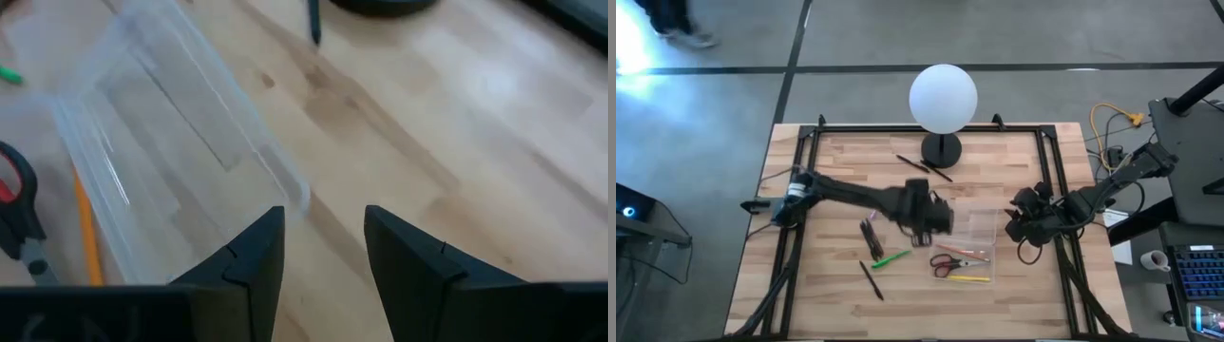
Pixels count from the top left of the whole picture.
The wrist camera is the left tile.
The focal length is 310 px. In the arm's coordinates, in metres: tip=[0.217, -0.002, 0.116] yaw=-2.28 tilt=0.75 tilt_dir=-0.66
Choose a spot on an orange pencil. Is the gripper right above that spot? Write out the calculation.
Orange pencil: at (87, 233)
Where the gripper would land: (325, 263)
Gap right in the image ≈ -0.184 m
Gap up in the image ≈ 0.020 m
Image right, in the arm's axes = (cos(yaw), sin(yaw)) = (cos(-2.28), sin(-2.28)) = (-0.651, -0.759)
Image up, in the arm's axes = (-sin(yaw), cos(yaw)) = (0.759, -0.651)
Move = gap right * image right + gap up * image up = -0.184 * (-0.651, -0.759) + 0.020 * (0.759, -0.651) = (0.135, 0.127) m
Goal = tip + move = (0.217, -0.002) + (0.135, 0.127) = (0.352, 0.125) m
Distance to move = sqrt(0.135^2 + 0.127^2) = 0.185 m
Lined up (within 0.02 m)? 0.185 >= 0.02, so no
